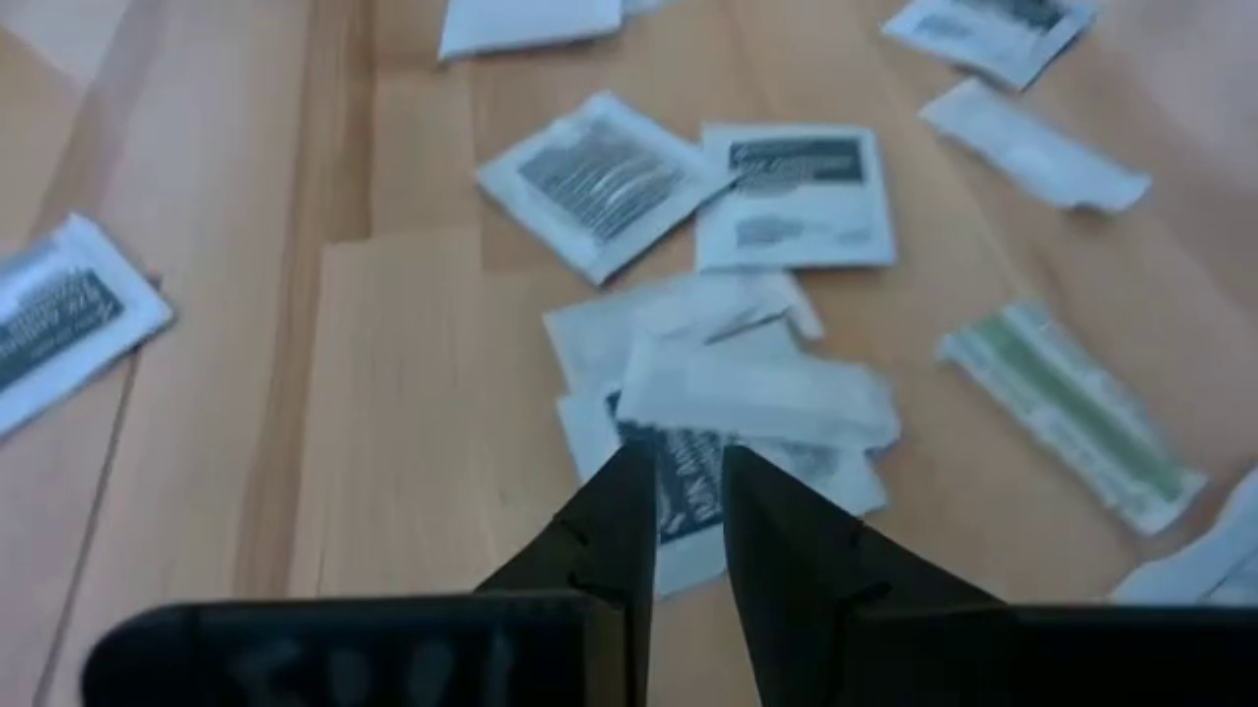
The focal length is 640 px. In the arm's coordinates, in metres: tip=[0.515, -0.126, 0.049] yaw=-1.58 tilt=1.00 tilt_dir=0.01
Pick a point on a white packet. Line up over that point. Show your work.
White packet: at (677, 482)
Where the gripper would land: (689, 524)
Gap right in the picture ≈ -0.002 m
Gap up in the picture ≈ 0.009 m
Picture right, in the arm's axes = (cos(yaw), sin(yaw)) = (cos(-1.58), sin(-1.58)) = (-0.009, -1.000)
Picture up, in the arm's axes = (-sin(yaw), cos(yaw)) = (1.000, -0.009)
Move = gap right · picture right + gap up · picture up = -0.002 · (-0.009, -1.000) + 0.009 · (1.000, -0.009) = (0.009, 0.002) m
Goal = tip + move = (0.515, -0.126) + (0.009, 0.002) = (0.524, -0.124) m
Length of the move = √(0.009² + 0.002²) = 0.009 m
Lined up before the move (within 0.02 m)? 0.009 < 0.02, so yes
